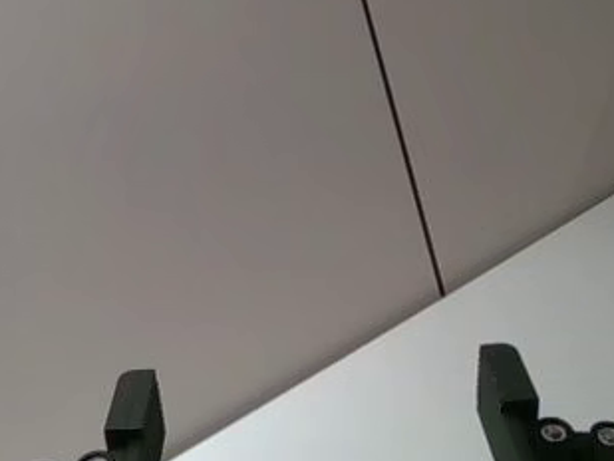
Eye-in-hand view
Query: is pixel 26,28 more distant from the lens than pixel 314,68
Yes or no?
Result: No.
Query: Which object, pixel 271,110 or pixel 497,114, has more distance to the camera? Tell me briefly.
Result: Probably pixel 497,114.
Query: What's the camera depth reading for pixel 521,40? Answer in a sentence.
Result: The depth is 59.4 cm.
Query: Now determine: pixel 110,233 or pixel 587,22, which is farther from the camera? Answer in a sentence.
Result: Pixel 587,22 is more distant.
